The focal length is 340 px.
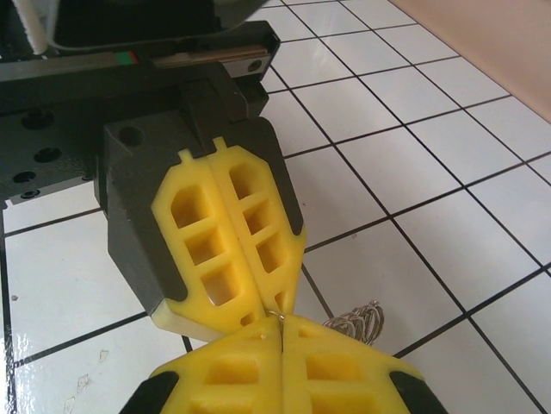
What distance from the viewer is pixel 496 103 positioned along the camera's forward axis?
447mm

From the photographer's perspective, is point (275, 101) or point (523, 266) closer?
point (523, 266)

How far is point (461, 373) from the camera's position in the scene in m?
0.24

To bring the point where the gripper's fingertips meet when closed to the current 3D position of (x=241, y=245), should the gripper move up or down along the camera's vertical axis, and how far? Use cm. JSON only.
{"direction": "up", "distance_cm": 2.4}

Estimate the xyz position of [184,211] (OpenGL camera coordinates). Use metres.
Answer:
(-0.026, 0.000, -0.099)

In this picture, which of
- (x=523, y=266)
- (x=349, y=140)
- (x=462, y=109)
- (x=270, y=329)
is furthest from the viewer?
(x=462, y=109)

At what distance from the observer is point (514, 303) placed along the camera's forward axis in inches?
10.85

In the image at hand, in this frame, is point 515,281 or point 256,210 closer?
point 256,210

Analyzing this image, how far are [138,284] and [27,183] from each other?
4.3 centimetres

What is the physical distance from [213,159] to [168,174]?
0.55 inches

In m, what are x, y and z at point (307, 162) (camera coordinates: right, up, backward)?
(0.032, 0.048, -0.339)

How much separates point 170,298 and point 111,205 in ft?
0.10

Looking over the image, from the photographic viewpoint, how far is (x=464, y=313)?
264 millimetres

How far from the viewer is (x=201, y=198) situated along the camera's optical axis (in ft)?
0.32

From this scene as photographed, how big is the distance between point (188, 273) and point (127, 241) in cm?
1.9

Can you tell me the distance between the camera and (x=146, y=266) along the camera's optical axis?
86 millimetres

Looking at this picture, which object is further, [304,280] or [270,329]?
[304,280]

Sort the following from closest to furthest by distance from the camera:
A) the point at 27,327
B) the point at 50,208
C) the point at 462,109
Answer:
1. the point at 27,327
2. the point at 50,208
3. the point at 462,109

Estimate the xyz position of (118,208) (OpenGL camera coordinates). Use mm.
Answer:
(-40, 1, -86)

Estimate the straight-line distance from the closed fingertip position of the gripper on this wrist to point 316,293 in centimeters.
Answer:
17.1

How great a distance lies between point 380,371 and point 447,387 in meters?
0.21

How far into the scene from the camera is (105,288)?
0.24m

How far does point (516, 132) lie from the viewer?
41.5cm

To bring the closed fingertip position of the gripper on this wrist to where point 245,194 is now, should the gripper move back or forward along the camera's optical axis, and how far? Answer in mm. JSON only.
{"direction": "forward", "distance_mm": 18}

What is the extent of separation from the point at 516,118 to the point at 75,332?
52.9cm

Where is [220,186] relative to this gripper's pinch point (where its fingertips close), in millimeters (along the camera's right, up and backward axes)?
(-18, 41, -5)

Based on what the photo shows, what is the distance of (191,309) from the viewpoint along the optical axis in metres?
0.09
